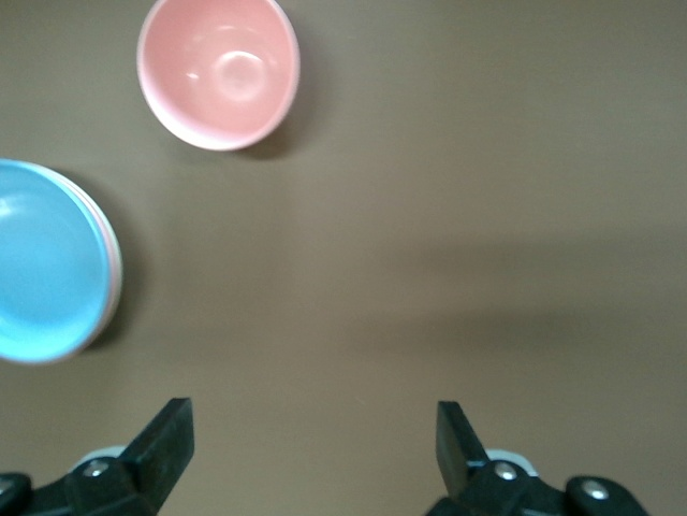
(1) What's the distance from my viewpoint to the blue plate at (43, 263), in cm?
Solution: The depth is 42.5cm.
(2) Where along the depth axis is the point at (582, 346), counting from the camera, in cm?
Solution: That's 40.8cm.
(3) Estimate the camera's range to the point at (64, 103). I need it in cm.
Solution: The depth is 41.2cm.
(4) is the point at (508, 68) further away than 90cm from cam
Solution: No
